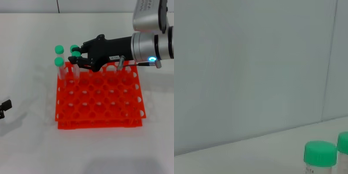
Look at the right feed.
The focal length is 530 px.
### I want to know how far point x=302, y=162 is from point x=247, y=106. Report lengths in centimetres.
10.1

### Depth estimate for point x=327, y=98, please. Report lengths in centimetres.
77.4

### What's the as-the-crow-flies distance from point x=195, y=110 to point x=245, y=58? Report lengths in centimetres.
8.9

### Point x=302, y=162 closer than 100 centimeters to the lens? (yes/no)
yes

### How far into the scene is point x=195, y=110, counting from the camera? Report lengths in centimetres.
61.1

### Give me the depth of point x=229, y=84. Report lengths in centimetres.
63.5

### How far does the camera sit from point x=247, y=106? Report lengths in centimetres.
66.7

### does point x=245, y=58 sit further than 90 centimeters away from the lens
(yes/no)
no

